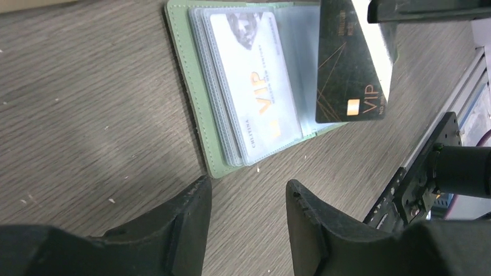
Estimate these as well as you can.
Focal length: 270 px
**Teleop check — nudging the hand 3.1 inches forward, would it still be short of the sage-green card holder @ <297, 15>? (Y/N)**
Y

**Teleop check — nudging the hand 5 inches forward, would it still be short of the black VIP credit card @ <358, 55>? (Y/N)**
N

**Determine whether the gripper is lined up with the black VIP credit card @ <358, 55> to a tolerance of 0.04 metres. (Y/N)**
N

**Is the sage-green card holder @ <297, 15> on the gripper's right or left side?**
right

